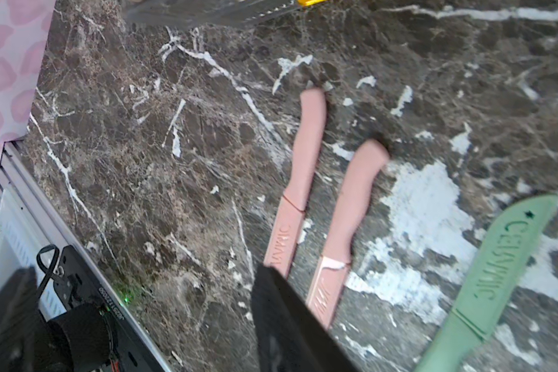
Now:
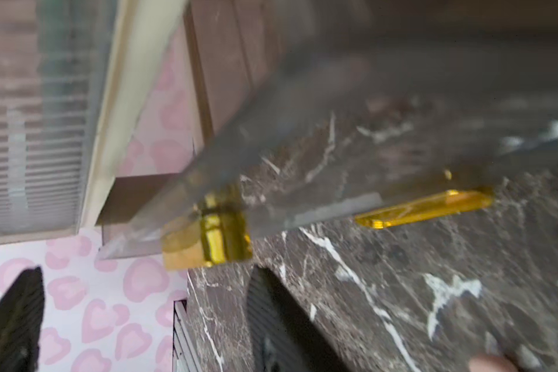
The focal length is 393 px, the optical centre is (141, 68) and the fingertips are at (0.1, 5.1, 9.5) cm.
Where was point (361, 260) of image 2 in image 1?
[233, 60]
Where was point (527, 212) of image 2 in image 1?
[348, 15]
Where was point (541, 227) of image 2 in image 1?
[352, 21]
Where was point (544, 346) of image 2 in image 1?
[337, 78]
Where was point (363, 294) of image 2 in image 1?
[230, 81]
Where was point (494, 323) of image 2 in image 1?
[314, 74]
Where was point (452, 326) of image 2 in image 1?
[289, 83]
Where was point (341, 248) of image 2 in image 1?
[218, 56]
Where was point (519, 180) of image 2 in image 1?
out of view
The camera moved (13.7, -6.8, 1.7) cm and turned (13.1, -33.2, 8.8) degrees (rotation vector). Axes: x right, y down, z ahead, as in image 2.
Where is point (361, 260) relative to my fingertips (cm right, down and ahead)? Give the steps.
Match in image 1: (233, 60)
Lens distortion: small
With the camera's turn undone = (233, 60) rotated by (-13.1, 33.2, -8.8) degrees = (565, 126)
Parallax in x = 565 - 361 = 204 px
Pixels from centre = 565 - 141 = 424 px
Depth = (focal length * move right - pixels from centre * move ahead) / parallax = (393 * 13.7 - 424 * 1.7) / 204 = (5384.1 - 720.8) / 204 = 4663.3 / 204 = 22.9 cm
Right of the camera: about 12.9 cm
Down from the camera: about 10.4 cm
Offset = (right, down, depth) - fingertips = (12.9, 10.4, 22.9) - (0.1, 5.1, 9.5) = (12.8, 5.3, 13.4) cm
Would closing now pinch that exact spot? no
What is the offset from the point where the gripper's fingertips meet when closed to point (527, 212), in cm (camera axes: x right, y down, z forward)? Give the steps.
Match in image 1: (348, 15)
Lens distortion: small
With the camera's turn undone = (348, 15) rotated by (-13.1, 33.2, -8.8) degrees = (817, 21)
Parallax in x = 817 - 527 = 290 px
Pixels from centre = 817 - 141 = 676 px
Depth = (focal length * move right - pixels from centre * move ahead) / parallax = (393 * 13.7 - 676 * 1.7) / 290 = (5384.1 - 1149.2) / 290 = 4234.9 / 290 = 14.6 cm
Right of the camera: about 14.4 cm
Down from the camera: about 5.0 cm
Offset = (right, down, depth) - fingertips = (14.4, 5.0, 14.6) - (0.1, 5.1, 9.5) = (14.3, -0.1, 5.1) cm
Would closing now pinch that exact spot? no
